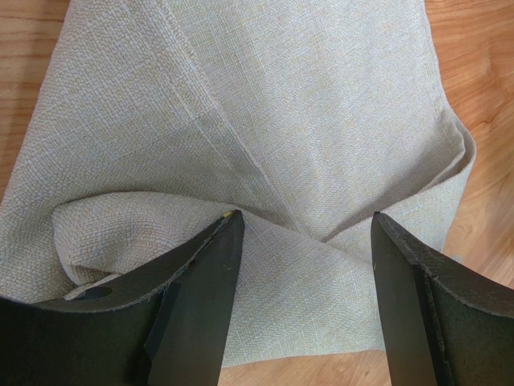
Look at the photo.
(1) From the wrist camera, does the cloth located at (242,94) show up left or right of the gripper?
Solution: Left
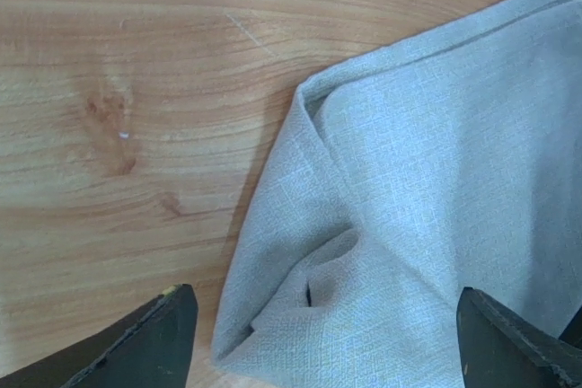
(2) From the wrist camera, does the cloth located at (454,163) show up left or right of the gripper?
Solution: Right
